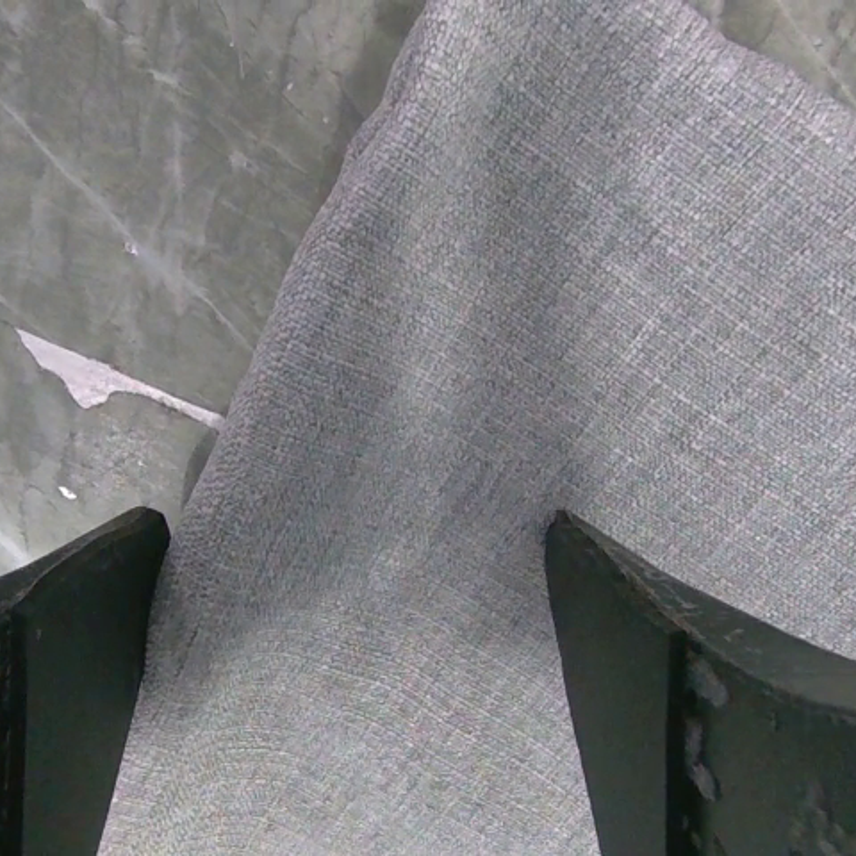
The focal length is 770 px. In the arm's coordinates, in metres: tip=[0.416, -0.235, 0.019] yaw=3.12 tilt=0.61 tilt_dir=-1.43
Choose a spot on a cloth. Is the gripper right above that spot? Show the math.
Cloth: pixel (660, 312)
Spot straight below the gripper: (351, 523)
Offset right in the image ≈ 0.053 m
Offset up in the image ≈ 0.042 m
Image right, in the arm's axes = (cos(yaw), sin(yaw)) = (cos(3.12), sin(3.12)) = (-1.000, 0.022)
Image up, in the arm's axes = (-sin(yaw), cos(yaw)) = (-0.022, -1.000)
Move = offset right × image right + offset up × image up = 0.053 × (-1.000, 0.022) + 0.042 × (-0.022, -1.000) = (-0.054, -0.041) m
Goal = tip + move = (0.416, -0.235) + (-0.054, -0.041) = (0.362, -0.276) m
Distance to move = √((-0.054)² + (-0.041)²) = 0.068 m
Lined up (within 0.02 m)? 0.068 ≥ 0.02, so no
